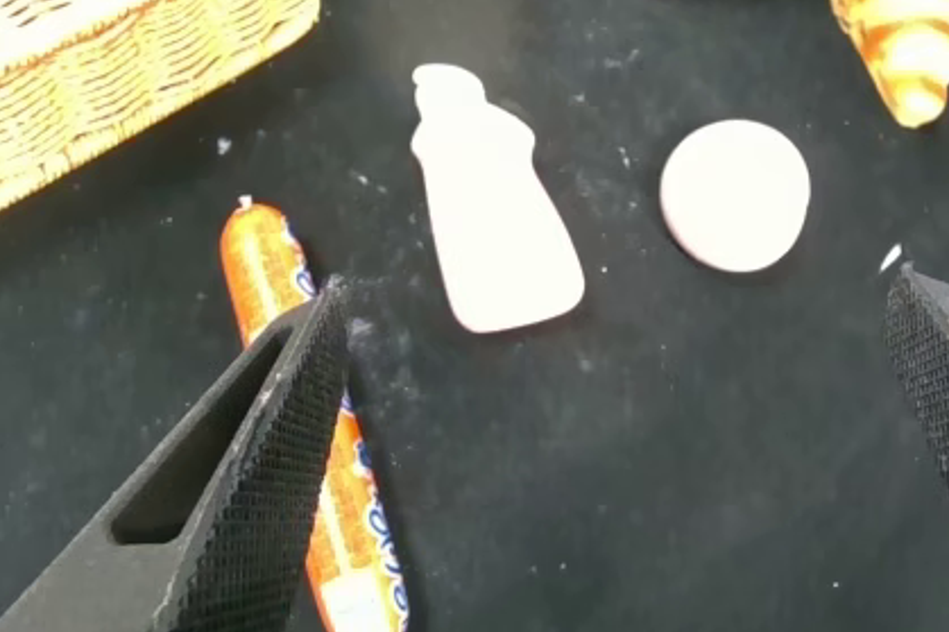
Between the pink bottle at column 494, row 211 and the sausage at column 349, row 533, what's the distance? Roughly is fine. They're about 5 in apart.
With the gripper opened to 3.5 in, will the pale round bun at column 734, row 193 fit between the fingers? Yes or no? Yes
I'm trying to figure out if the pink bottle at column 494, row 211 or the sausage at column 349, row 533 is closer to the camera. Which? The sausage, I think.
